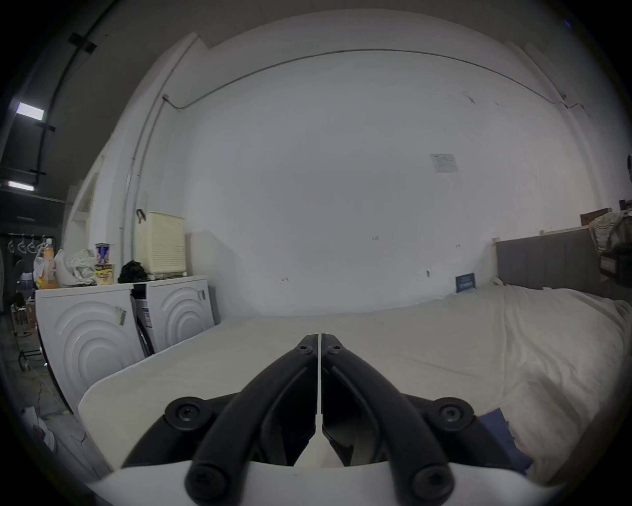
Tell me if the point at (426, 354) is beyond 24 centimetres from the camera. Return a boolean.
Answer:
true
